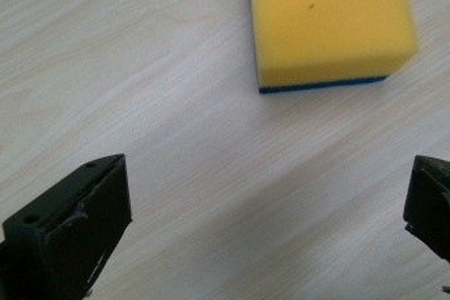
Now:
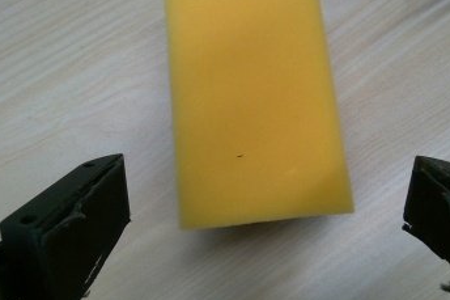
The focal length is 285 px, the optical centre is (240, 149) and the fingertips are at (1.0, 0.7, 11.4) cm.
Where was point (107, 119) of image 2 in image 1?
[180, 10]
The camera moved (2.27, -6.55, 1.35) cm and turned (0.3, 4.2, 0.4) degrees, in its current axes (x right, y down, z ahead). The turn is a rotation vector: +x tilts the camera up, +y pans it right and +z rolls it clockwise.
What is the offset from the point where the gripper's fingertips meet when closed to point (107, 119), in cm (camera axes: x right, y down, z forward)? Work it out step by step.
In image 1: (180, 10)
Lens distortion: small
With the camera's turn undone = (180, 10) rotated by (-0.3, -4.2, -0.4) degrees = (157, 10)
Parallax in y = 10 - 119 = -109 px
Pixels from centre = 10 - 149 = -139 px
Depth = (focal length * move down - pixels from centre * move ahead) / parallax = (285 * (-6.55) - (-139) * 1.35) / (-109) = (-1866.75 - (-187.65)) / (-109) = -1679.1 / (-109) = 15.4 cm
Right of the camera = (x - centre x) * depth / focal length = (107 - 240) * 15.4 / 285 = -7.2 cm
Down from the camera = (y - centre y) * depth / focal length = (119 - 149) * 15.4 / 285 = -1.6 cm
From the fingertips = (right, down, depth) - fingertips = (-7.2, -1.6, 15.4) - (1.0, 0.7, 11.4) = (-8.2, -2.3, 4.0) cm
If I closed now, would that point be between the fingertips? no
